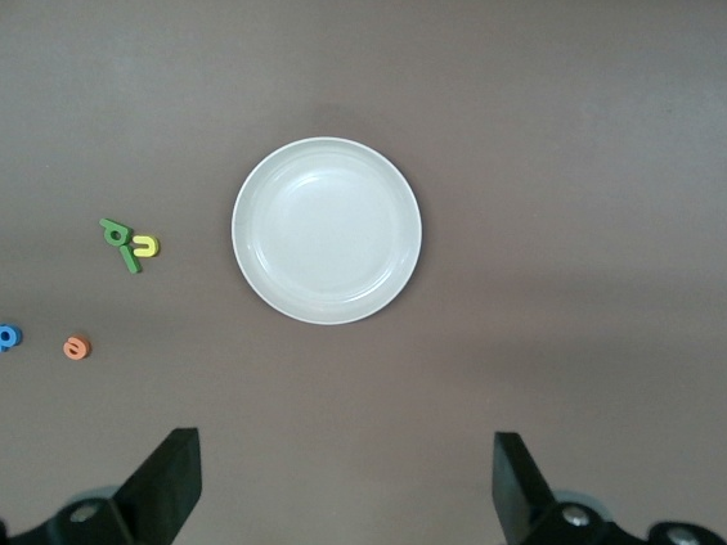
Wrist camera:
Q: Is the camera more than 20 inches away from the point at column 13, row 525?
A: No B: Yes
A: B
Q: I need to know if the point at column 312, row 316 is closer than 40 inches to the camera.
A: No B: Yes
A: B
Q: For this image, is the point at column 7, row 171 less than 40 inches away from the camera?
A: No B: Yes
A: B
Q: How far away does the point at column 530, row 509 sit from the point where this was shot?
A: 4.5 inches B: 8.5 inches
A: A
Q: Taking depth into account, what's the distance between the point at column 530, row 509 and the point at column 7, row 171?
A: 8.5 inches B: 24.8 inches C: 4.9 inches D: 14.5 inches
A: B
